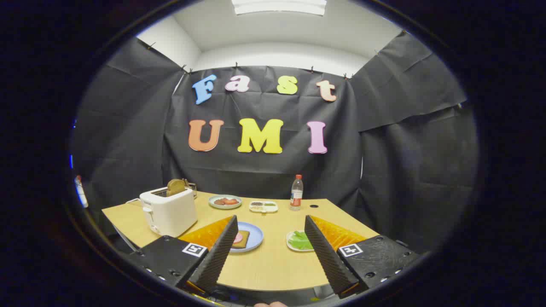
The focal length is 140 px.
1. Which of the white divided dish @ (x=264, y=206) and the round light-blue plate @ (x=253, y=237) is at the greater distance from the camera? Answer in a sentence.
Looking at the white divided dish @ (x=264, y=206) and the round light-blue plate @ (x=253, y=237), the one further back is the white divided dish.
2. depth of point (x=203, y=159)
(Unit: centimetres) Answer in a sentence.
The estimated depth of point (x=203, y=159) from the camera is 101.1 cm.
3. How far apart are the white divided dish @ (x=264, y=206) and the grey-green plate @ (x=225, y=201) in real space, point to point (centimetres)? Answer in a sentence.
The real-world distance between the white divided dish @ (x=264, y=206) and the grey-green plate @ (x=225, y=201) is approximately 23.2 cm.
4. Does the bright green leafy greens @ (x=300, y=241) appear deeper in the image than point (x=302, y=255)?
Yes
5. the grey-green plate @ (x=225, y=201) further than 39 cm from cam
Yes
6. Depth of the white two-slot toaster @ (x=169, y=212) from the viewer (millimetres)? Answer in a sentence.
The estimated depth of the white two-slot toaster @ (x=169, y=212) from the camera is 277 mm.
